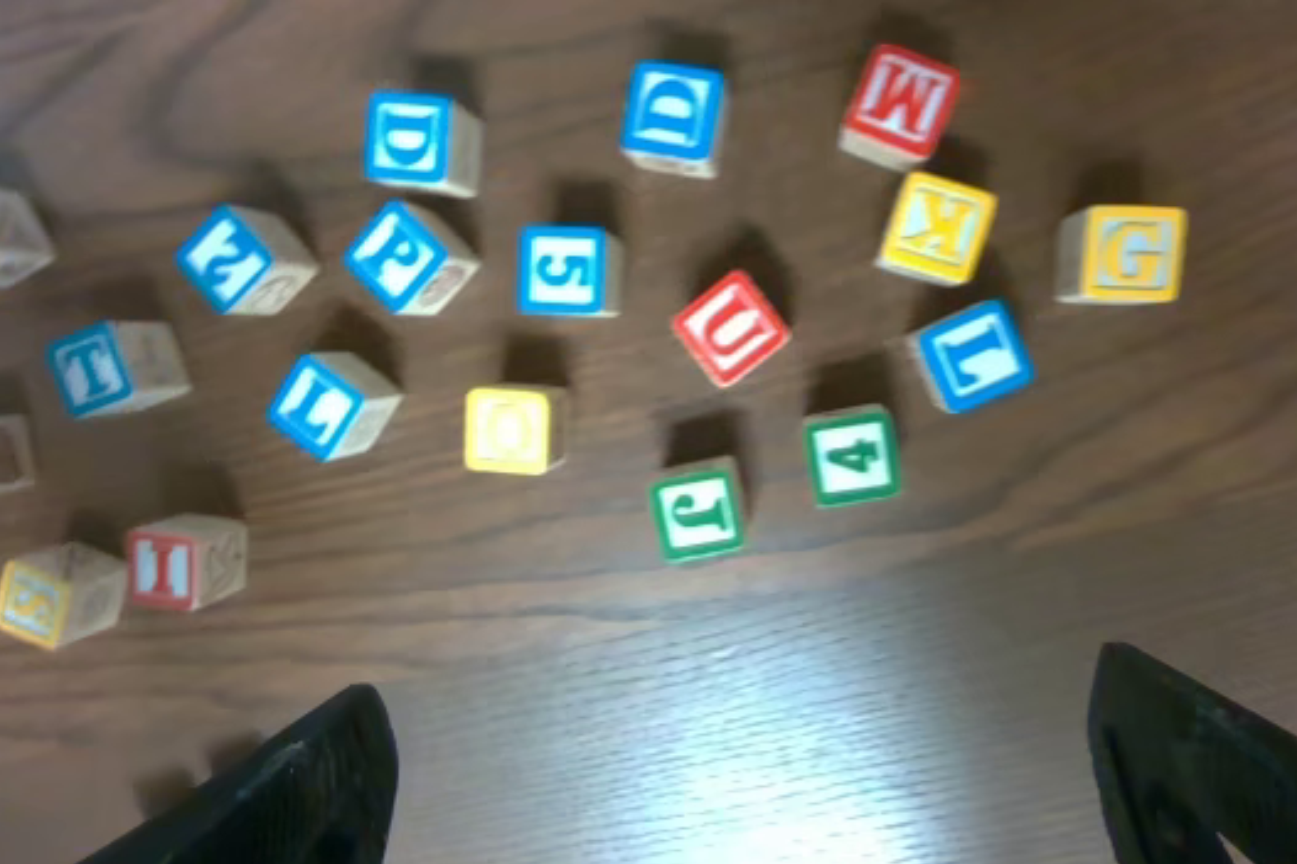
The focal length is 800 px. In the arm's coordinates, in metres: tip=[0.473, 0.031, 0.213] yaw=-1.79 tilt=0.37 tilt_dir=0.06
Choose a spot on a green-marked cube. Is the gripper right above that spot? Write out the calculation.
Green-marked cube: pixel (852, 441)
Spot straight below the gripper: (780, 488)
Gap right in the image ≈ 0.027 m
Gap up in the image ≈ 0.021 m
Image right, in the arm's axes = (cos(yaw), sin(yaw)) = (cos(-1.79), sin(-1.79)) = (-0.217, -0.976)
Image up, in the arm's axes = (-sin(yaw), cos(yaw)) = (0.976, -0.217)
Move = gap right · image right + gap up · image up = 0.027 · (-0.217, -0.976) + 0.021 · (0.976, -0.217) = (0.015, -0.031) m
Goal = tip + move = (0.473, 0.031) + (0.015, -0.031) = (0.488, 0.000) m
Distance to move = √(0.015² + (-0.031)²) = 0.034 m
Lined up (within 0.02 m)? 0.034 ≥ 0.02, so no
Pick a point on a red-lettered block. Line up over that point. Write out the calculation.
Red-lettered block: pixel (732, 331)
Spot straight below the gripper: (780, 488)
Gap right in the image ≈ -0.015 m
Gap up in the image ≈ 0.059 m
Image right, in the arm's axes = (cos(yaw), sin(yaw)) = (cos(-1.79), sin(-1.79)) = (-0.217, -0.976)
Image up, in the arm's axes = (-sin(yaw), cos(yaw)) = (0.976, -0.217)
Move = gap right · image right + gap up · image up = -0.015 · (-0.217, -0.976) + 0.059 · (0.976, -0.217) = (0.061, 0.002) m
Goal = tip + move = (0.473, 0.031) + (0.061, 0.002) = (0.534, 0.033) m
Distance to move = √(0.061² + 0.002²) = 0.061 m
Already lined up (within 0.02 m)? 0.061 ≥ 0.02, so no
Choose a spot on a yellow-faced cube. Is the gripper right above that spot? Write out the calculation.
Yellow-faced cube: pixel (946, 210)
Spot straight below the gripper: (780, 488)
Gap right in the image ≈ 0.056 m
Gap up in the image ≈ 0.099 m
Image right, in the arm's axes = (cos(yaw), sin(yaw)) = (cos(-1.79), sin(-1.79)) = (-0.217, -0.976)
Image up, in the arm's axes = (-sin(yaw), cos(yaw)) = (0.976, -0.217)
Move = gap right · image right + gap up · image up = 0.056 · (-0.217, -0.976) + 0.099 · (0.976, -0.217) = (0.084, -0.076) m
Goal = tip + move = (0.473, 0.031) + (0.084, -0.076) = (0.557, -0.045) m
Distance to move = √(0.084² + (-0.076)²) = 0.113 m
Lined up (within 0.02 m)? 0.113 ≥ 0.02, so no
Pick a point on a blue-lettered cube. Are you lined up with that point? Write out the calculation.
Blue-lettered cube: pixel (678, 102)
Spot straight below the gripper: (780, 488)
Gap right in the image ≈ -0.034 m
Gap up in the image ≈ 0.137 m
Image right, in the arm's axes = (cos(yaw), sin(yaw)) = (cos(-1.79), sin(-1.79)) = (-0.217, -0.976)
Image up, in the arm's axes = (-sin(yaw), cos(yaw)) = (0.976, -0.217)
Move = gap right · image right + gap up · image up = -0.034 · (-0.217, -0.976) + 0.137 · (0.976, -0.217) = (0.141, 0.003) m
Goal = tip + move = (0.473, 0.031) + (0.141, 0.003) = (0.614, 0.034) m
Distance to move = √(0.141² + 0.003²) = 0.141 m
Lined up (within 0.02 m)? 0.141 ≥ 0.02, so no
